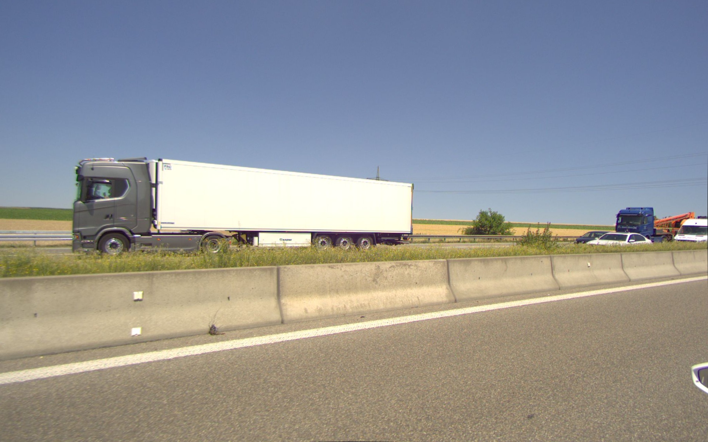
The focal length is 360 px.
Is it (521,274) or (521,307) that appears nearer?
(521,307)

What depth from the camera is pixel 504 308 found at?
6.50 m

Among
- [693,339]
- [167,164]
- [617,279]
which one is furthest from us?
[167,164]

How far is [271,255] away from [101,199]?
11384 millimetres

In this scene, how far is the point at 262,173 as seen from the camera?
685 inches

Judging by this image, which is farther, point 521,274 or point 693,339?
point 521,274

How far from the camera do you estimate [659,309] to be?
21.7ft

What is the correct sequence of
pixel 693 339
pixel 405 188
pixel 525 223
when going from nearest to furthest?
pixel 693 339 < pixel 525 223 < pixel 405 188

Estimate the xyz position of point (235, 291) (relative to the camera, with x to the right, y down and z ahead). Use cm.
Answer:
(-173, 92, 517)

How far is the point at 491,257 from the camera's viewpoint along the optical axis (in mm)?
8022

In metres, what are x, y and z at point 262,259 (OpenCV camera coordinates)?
(-1.74, 0.63, 6.69)

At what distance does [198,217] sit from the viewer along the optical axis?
1602cm

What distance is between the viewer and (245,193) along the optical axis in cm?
1699

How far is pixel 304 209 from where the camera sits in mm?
18575

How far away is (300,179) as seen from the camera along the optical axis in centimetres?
1842

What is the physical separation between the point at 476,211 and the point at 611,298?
44429 mm

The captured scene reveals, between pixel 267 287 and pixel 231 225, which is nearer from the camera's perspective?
pixel 267 287

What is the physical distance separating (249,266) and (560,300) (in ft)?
20.1

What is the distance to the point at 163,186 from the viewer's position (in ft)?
50.3

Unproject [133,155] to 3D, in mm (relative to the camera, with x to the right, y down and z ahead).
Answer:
(-9178, -2691, 14952)

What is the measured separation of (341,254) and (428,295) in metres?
1.99

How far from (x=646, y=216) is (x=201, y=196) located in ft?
142

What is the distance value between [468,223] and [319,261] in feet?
151
